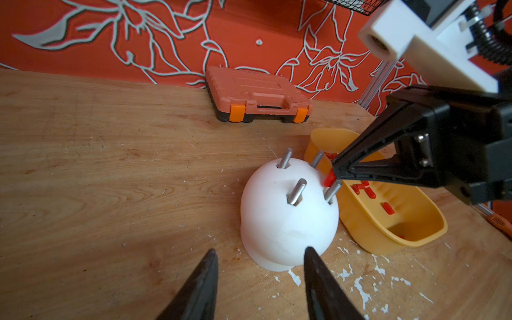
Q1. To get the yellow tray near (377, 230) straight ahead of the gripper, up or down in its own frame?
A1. down

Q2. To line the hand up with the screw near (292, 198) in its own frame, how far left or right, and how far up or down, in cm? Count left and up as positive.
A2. (-3.1, -2.1)

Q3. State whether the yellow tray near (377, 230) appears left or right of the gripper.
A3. right

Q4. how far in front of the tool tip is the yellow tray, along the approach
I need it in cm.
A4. 11.3

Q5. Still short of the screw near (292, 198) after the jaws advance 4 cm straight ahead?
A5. yes

